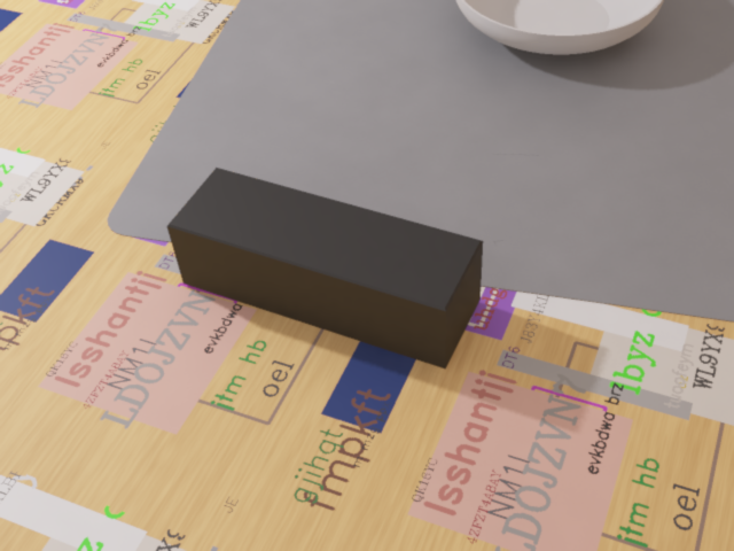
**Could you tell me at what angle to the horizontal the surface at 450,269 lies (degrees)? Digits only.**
0

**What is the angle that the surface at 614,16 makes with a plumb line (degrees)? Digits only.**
69

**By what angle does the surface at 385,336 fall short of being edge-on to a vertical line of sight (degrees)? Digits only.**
0

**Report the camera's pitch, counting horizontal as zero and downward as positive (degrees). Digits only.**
47

